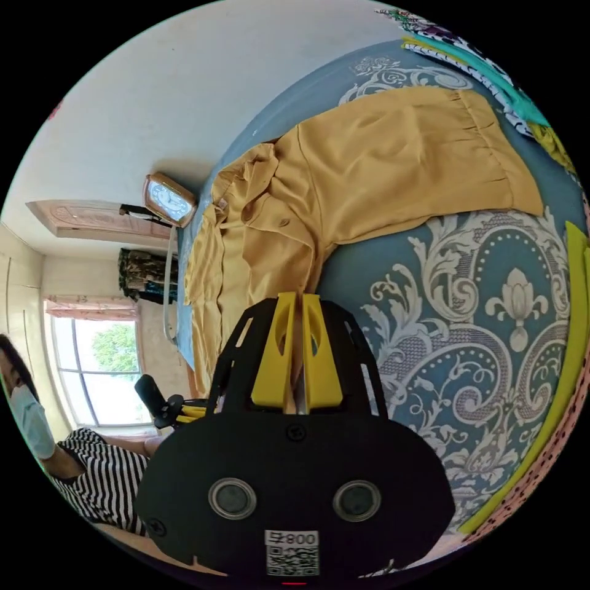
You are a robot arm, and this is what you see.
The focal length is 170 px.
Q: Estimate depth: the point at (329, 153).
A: approximately 0.196 m
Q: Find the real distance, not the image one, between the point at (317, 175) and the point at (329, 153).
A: approximately 0.040 m
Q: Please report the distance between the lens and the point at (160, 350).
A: approximately 2.538 m
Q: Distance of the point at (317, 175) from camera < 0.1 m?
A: no
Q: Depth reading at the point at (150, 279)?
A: approximately 1.774 m
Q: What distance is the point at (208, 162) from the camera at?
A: approximately 0.634 m
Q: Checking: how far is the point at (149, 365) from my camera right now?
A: approximately 2.361 m
